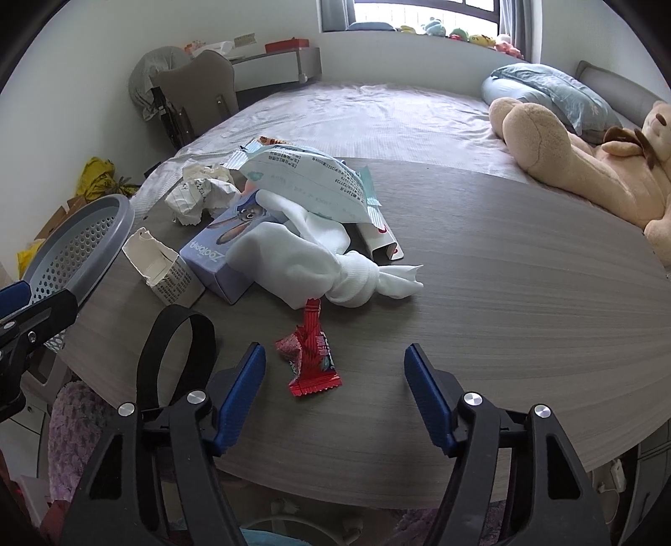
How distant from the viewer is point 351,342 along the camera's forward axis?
0.137 m

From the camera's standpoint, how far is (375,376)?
0.405 ft

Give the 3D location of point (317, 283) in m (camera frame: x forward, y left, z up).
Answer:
(0.124, 0.009, -0.001)

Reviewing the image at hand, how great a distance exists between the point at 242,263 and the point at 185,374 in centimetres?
7.5

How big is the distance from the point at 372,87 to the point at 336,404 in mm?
1462

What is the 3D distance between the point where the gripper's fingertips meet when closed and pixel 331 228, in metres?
0.070

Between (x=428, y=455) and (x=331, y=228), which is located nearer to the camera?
(x=428, y=455)

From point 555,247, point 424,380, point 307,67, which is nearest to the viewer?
point 424,380

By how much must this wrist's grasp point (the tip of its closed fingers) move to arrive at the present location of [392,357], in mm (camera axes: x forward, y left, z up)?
(0, -29, -3)

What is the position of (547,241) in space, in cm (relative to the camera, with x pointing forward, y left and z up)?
(17.7, -19.7, 3.7)

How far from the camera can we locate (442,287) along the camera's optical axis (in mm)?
155

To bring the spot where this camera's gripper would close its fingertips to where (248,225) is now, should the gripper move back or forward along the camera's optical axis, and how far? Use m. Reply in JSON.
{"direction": "forward", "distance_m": 0.027}

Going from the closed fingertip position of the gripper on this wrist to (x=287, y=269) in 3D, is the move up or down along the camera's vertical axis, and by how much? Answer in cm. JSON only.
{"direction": "up", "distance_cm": 4.2}

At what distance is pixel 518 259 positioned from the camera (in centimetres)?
16.6

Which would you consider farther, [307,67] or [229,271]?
[307,67]

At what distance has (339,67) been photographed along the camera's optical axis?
1232 mm

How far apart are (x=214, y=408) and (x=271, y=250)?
78mm

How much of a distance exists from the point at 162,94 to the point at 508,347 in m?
1.692

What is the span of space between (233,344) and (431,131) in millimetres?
728

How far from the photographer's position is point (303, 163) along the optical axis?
147 millimetres

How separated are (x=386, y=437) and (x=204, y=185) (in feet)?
0.755

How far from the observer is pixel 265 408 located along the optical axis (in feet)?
0.378

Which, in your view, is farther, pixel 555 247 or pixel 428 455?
pixel 555 247

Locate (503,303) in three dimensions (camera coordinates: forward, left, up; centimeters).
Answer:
(14.3, -10.9, -1.5)

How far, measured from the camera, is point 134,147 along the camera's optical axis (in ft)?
3.463

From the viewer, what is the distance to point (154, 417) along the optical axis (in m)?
0.064

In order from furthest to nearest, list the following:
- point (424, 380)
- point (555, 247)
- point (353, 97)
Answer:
point (353, 97) → point (555, 247) → point (424, 380)
